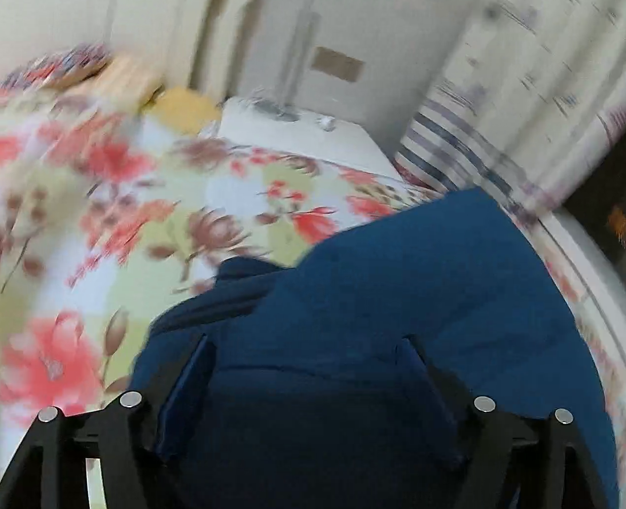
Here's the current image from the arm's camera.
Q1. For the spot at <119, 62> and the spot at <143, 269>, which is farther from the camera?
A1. spot at <119, 62>

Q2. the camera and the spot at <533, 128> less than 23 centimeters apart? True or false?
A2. false

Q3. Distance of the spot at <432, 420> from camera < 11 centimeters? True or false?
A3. true

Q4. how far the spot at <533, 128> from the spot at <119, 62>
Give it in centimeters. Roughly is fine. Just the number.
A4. 116

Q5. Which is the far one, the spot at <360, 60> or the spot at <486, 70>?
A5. spot at <360, 60>

